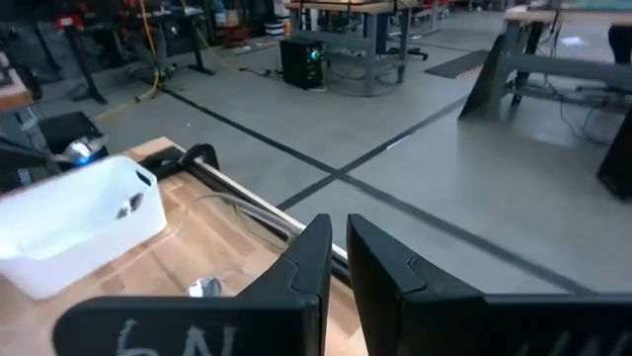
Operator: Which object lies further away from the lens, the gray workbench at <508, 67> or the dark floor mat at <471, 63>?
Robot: Probably the dark floor mat.
